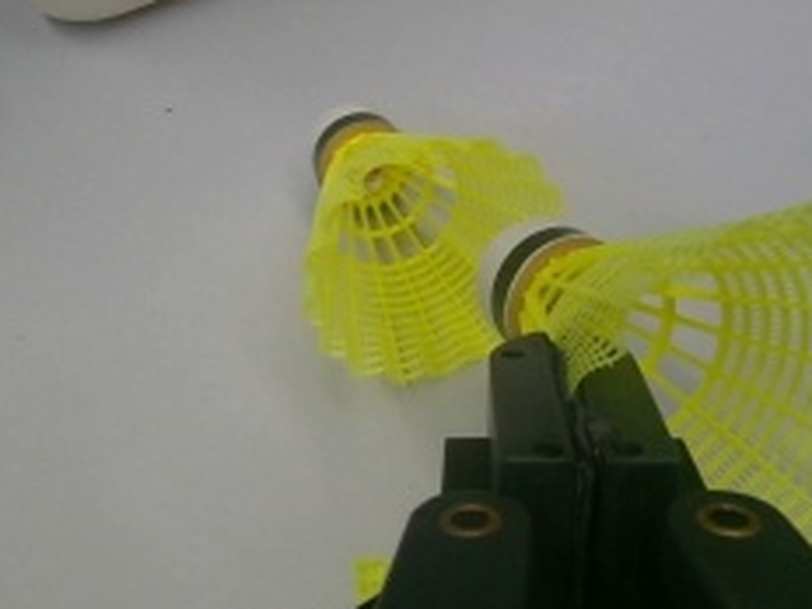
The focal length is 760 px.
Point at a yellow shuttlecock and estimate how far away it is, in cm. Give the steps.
Pixel: (425, 197)
Edge pixels: (392, 380), (448, 138)
Apparent size = √((448 − 392)² + (380 − 138)²) = 248 px
True size ≈ 6.4 cm
Depth = focal length × true size ÷ apparent size = 760 × 6.4 ÷ 248 = 19.6 cm
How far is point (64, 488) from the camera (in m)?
0.186
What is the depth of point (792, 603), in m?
0.062
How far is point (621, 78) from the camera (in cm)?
24.4
